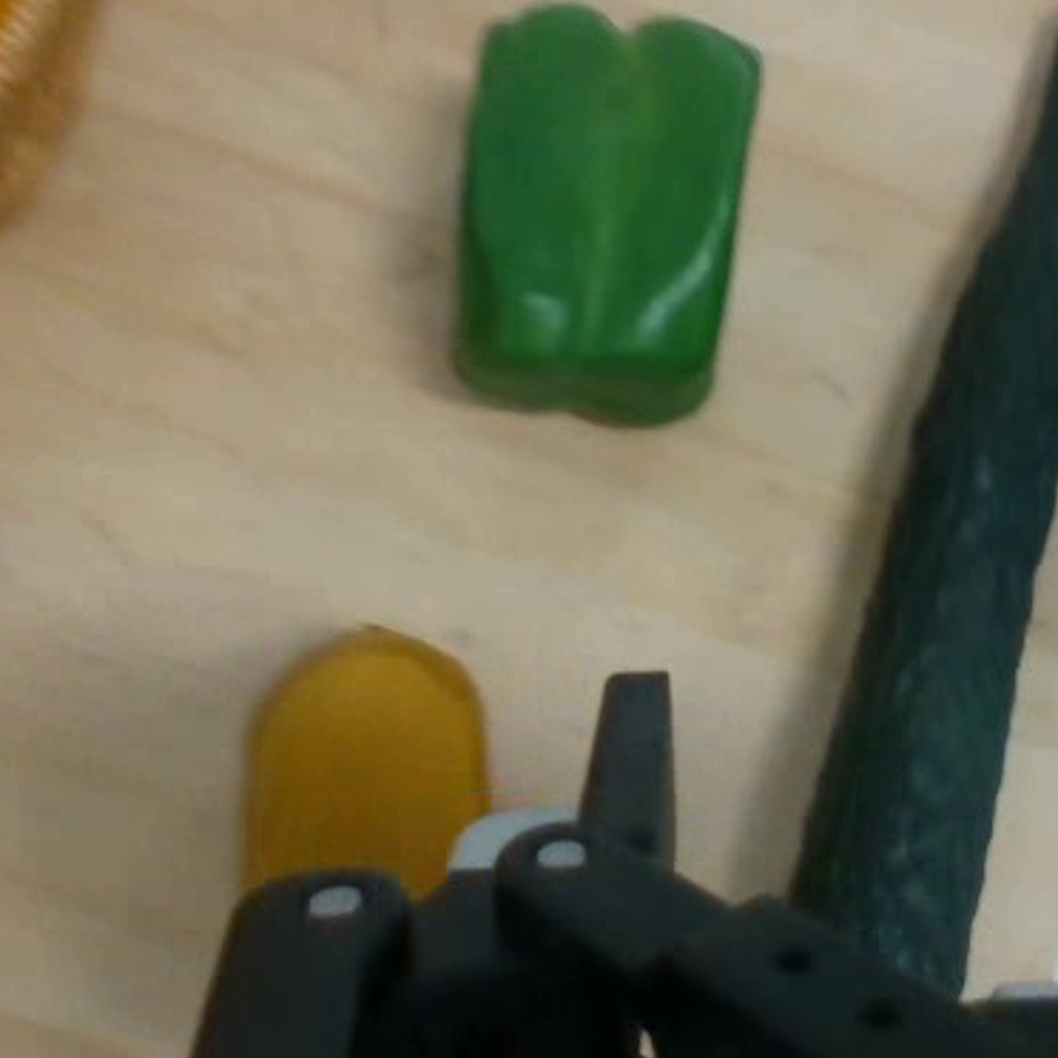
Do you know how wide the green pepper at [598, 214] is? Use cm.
5.5 cm wide.
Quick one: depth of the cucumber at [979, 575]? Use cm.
About 36.1 cm from the camera.
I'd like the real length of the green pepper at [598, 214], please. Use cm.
8.0 cm.
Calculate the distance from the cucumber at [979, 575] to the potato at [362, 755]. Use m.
It comes to 0.131 m.
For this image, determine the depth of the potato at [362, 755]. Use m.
0.318 m.
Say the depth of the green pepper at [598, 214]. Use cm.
The green pepper at [598, 214] sits about 34.6 cm away.
